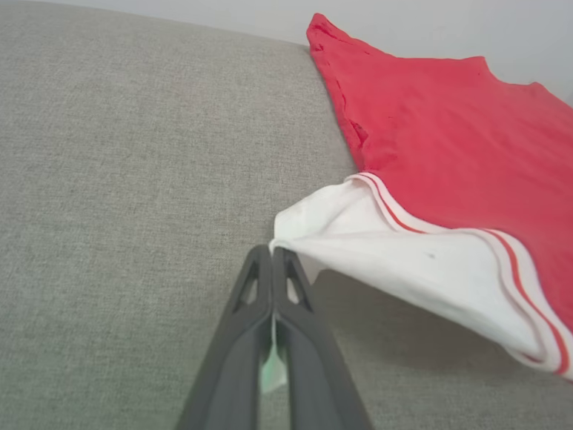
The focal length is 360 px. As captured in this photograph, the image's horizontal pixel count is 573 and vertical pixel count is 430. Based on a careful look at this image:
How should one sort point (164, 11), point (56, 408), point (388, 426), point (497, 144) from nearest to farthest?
point (56, 408) → point (388, 426) → point (497, 144) → point (164, 11)

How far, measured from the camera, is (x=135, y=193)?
207 mm

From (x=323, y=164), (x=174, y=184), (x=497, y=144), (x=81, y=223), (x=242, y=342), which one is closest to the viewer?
(x=242, y=342)

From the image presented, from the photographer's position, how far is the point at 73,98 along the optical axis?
0.25 metres

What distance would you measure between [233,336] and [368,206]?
15.2 centimetres

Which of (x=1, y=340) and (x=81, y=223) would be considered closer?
(x=1, y=340)

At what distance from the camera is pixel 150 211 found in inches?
7.92

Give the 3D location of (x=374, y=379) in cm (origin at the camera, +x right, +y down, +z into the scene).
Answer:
(4.3, 8.0, 17.4)

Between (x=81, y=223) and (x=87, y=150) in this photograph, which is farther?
(x=87, y=150)

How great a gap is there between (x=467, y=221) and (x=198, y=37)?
299mm

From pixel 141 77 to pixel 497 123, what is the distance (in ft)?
1.01

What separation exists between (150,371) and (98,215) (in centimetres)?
8.9

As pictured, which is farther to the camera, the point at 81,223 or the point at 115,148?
the point at 115,148

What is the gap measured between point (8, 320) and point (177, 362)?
0.251 ft

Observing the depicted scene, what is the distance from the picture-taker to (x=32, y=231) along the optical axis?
0.591 feet

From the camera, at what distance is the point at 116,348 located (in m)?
0.16

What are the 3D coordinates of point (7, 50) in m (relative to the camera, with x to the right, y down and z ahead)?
(-0.224, -0.133, 0.284)

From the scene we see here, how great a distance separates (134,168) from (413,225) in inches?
6.65

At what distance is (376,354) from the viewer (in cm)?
18.1

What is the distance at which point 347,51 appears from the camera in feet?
1.28

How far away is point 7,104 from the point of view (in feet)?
0.78

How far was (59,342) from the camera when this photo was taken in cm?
15.3

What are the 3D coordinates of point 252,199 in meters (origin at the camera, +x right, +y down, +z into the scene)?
(-0.020, -0.009, 0.221)
